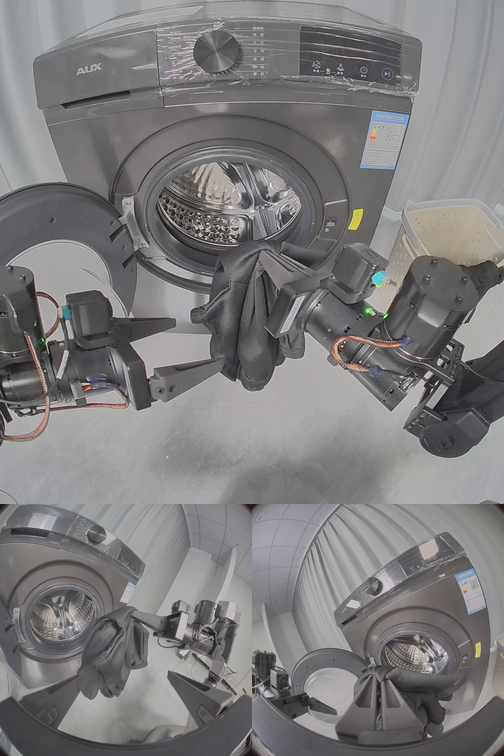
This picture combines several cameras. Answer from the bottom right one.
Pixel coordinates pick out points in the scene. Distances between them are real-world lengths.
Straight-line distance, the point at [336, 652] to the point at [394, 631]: 10.4 inches.
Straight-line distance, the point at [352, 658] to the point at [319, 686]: 7.8 inches.
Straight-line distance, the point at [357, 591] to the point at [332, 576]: 42.8 inches.
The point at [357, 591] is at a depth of 12.4 inches.
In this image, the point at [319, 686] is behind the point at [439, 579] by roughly 4.5 inches.
